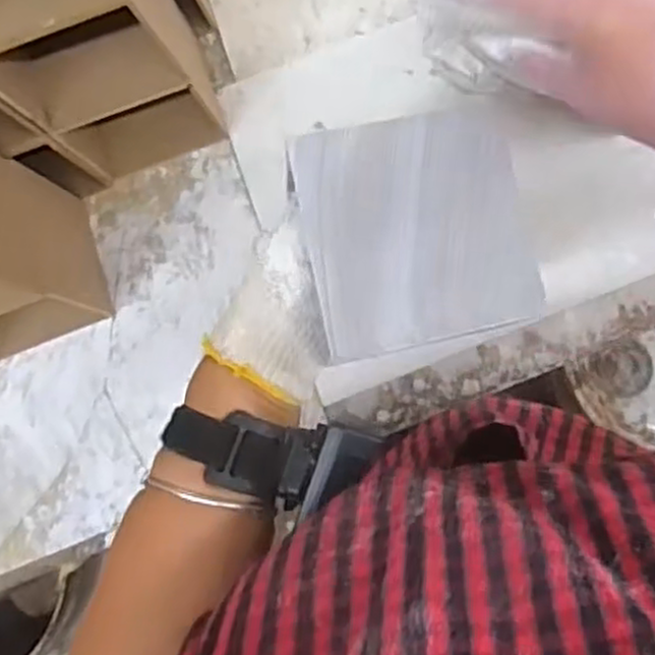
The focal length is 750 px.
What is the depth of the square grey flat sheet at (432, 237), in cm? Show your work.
Edges: (390, 119), (442, 345)
Physical size: about 11.2 cm
Apparent size = sqrt((442 - 390)^2 + (345 - 119)^2) = 232 px
Depth = focal length * physical size / apparent size = 750 * 11.2 / 232 = 36.2 cm
